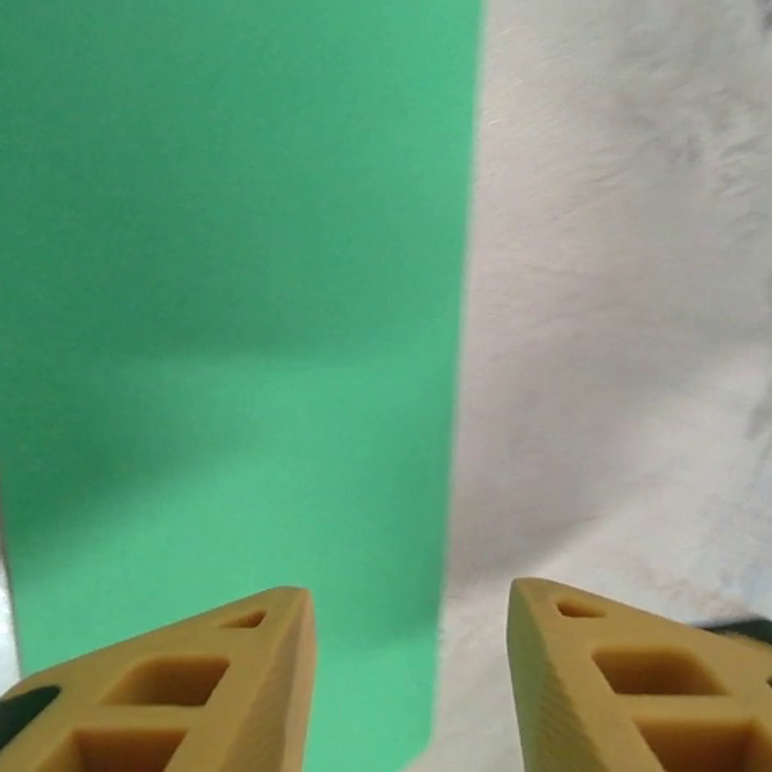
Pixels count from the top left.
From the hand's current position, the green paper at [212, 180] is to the left.
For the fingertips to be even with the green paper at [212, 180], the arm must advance 0.039 m.
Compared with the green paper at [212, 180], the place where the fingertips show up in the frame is lower.
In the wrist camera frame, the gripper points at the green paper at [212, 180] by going up.
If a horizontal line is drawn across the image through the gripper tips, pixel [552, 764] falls below it.
